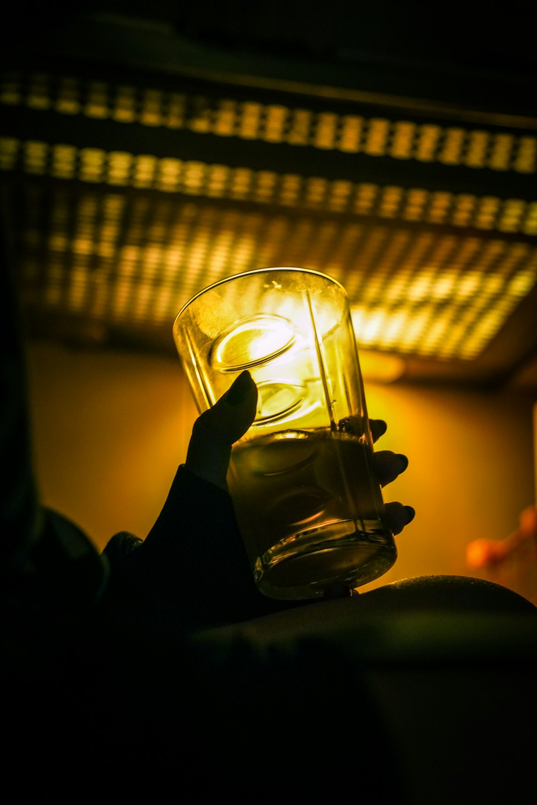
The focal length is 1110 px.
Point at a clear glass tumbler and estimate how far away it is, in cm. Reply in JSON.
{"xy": [291, 426], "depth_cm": 45.2}
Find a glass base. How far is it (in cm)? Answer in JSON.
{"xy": [325, 558], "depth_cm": 44.0}
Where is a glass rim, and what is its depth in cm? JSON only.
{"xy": [254, 272], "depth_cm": 45.5}
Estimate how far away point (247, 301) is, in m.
0.465
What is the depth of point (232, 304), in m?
0.465
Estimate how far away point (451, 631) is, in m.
0.366
